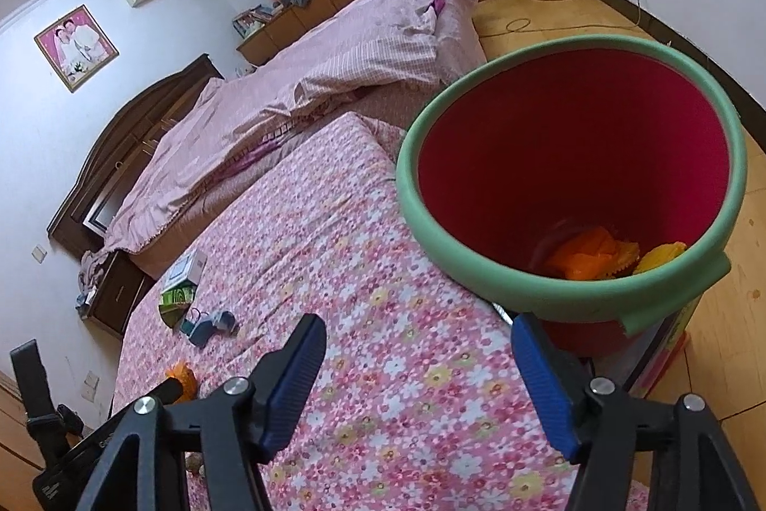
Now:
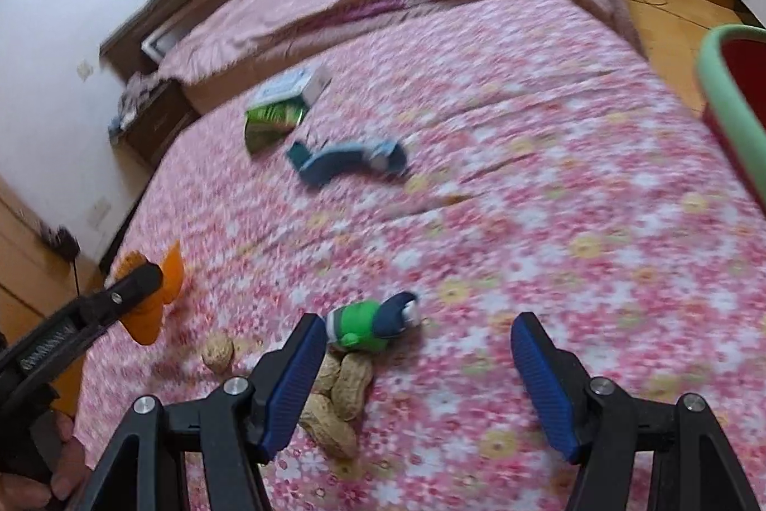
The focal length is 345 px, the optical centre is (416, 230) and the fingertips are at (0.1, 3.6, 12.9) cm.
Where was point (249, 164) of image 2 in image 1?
[171, 336]
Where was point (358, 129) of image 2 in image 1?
[218, 299]
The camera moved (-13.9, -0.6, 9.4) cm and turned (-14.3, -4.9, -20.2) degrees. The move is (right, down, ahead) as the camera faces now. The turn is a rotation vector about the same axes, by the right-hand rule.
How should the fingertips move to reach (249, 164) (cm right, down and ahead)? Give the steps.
Same point in image 1: (171, 336)
Lens distortion: too large to triangulate
Depth by eye ≈ 27.4 cm
Right of the camera ≈ -14.7 cm
Down from the camera ≈ -5.8 cm
Offset = (right, down, depth) − fingertips = (-14.7, -5.8, 27.4) − (0.1, 3.6, 12.9) = (-14.8, -9.4, 14.5) cm
Between the fingers? no
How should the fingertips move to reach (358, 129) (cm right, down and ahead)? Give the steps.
Same point in image 1: (218, 299)
Lens distortion: too large to triangulate
Depth by eye ≈ 24.0 cm
Right of the camera ≈ -4.2 cm
Down from the camera ≈ -7.3 cm
Offset = (right, down, depth) − fingertips = (-4.2, -7.3, 24.0) − (0.1, 3.6, 12.9) = (-4.3, -10.9, 11.1) cm
Between the fingers? no
